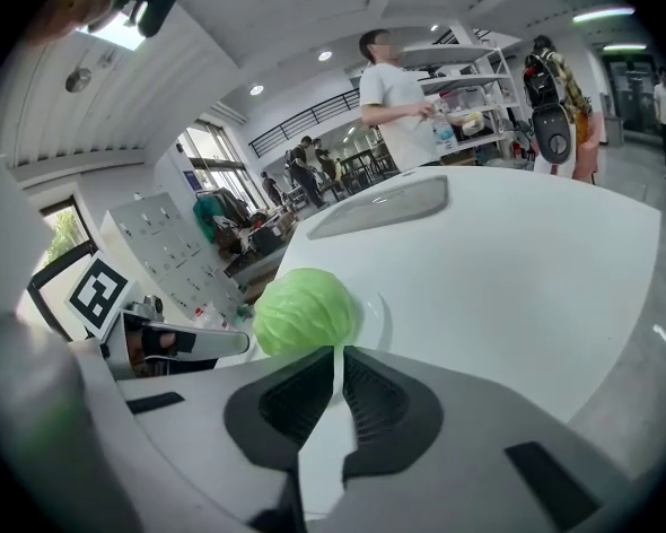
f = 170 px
Which object has the greater depth, the spot at [395, 217] or the spot at [289, 219]? Tell me briefly.
The spot at [289, 219].
How far away from the viewer does the spot at [304, 263] sit in cm? Tell me briefly.
34.2cm or so.
Which has the larger depth value, the spot at [208, 350] or the spot at [316, 241]? Tell me briefly.
The spot at [316, 241], I'd say.
Given the spot at [295, 221] and the spot at [471, 244], return the one farther from the camera. Tell me briefly.
The spot at [295, 221], I'd say.
